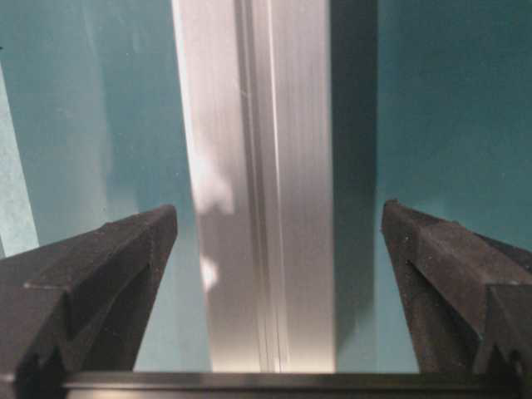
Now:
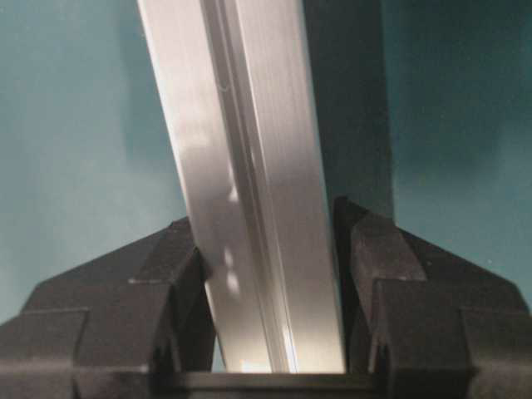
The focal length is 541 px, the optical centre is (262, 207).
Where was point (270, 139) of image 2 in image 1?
moved
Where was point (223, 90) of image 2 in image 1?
moved
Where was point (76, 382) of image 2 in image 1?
out of view
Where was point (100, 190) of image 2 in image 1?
out of view
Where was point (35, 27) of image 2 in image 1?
out of view
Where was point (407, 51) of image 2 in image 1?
hidden
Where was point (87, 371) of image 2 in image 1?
out of view
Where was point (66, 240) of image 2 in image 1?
out of view
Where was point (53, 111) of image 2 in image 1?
out of view
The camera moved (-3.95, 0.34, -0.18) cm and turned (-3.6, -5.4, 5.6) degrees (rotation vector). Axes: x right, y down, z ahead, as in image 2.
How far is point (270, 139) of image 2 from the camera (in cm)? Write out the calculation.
In image 1: it moved, so can't triangulate
Depth by eye ≈ 10.8 cm
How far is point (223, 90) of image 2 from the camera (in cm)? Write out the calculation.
In image 1: it moved, so can't triangulate
Depth by eye ≈ 10.6 cm
